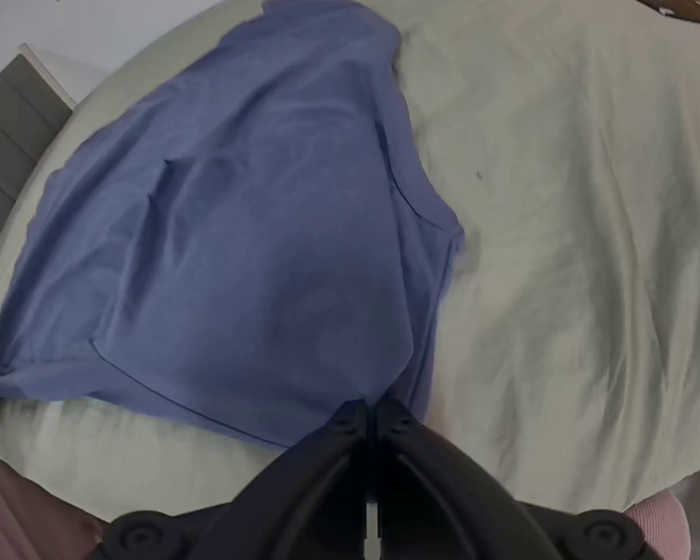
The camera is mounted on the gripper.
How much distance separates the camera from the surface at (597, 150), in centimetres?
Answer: About 15.3 cm.
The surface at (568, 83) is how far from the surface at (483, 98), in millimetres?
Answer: I'd say 75 mm.
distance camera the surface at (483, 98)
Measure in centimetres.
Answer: The depth is 19.5 cm.
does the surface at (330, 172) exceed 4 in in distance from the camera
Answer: Yep.
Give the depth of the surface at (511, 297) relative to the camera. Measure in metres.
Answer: 0.138 m, roughly.
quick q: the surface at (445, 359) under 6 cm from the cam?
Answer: Nope.
